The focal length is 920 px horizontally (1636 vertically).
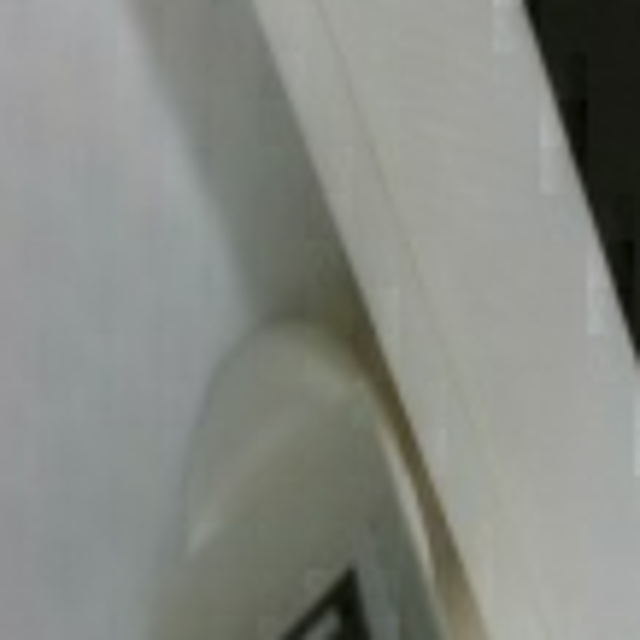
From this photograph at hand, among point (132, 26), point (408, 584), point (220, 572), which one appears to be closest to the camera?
point (408, 584)

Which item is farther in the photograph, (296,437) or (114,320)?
(114,320)

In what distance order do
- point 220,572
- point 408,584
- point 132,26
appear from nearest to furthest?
1. point 408,584
2. point 220,572
3. point 132,26

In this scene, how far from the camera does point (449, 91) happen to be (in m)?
0.113

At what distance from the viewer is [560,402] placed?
120mm

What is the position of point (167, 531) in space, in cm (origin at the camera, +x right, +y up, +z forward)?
(-2.4, -1.8, 14.3)

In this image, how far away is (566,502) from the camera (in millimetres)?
121

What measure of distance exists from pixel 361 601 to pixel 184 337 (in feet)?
0.193

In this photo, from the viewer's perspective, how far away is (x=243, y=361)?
137mm

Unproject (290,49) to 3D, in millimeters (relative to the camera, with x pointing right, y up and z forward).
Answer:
(-3, 18, 110)

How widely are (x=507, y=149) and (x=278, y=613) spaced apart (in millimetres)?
45

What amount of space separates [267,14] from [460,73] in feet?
0.078

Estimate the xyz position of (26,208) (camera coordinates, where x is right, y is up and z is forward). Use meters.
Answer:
(-0.043, 0.009, 0.135)

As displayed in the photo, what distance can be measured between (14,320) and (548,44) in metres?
0.083

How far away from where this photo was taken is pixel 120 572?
0.143 m

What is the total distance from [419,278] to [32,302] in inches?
2.31

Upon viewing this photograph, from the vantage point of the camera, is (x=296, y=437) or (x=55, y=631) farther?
(x=55, y=631)

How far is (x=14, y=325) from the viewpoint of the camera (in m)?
0.137

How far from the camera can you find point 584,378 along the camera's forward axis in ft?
0.392

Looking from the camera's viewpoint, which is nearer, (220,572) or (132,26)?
(220,572)

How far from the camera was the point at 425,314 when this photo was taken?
116 millimetres

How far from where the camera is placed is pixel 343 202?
0.113m

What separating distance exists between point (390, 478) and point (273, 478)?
19 mm
